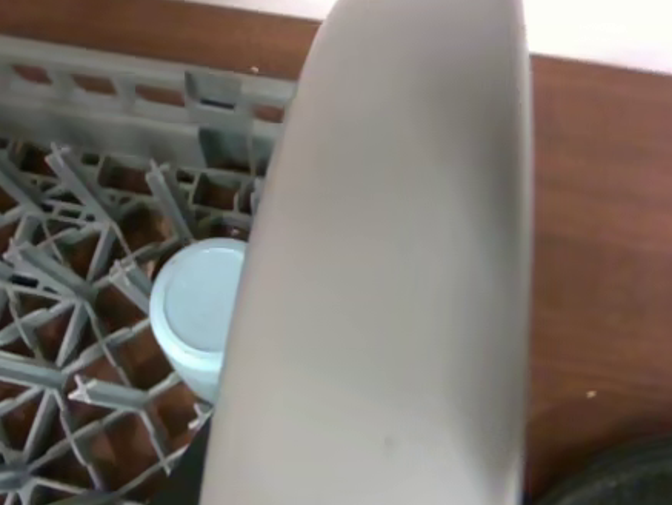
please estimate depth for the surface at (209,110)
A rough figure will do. 11 inches.
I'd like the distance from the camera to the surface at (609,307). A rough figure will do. 13 inches.
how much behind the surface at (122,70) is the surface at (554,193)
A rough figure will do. 4 inches.
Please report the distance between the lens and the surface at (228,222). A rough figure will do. 13 inches.
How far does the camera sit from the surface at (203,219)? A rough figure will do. 13 inches.
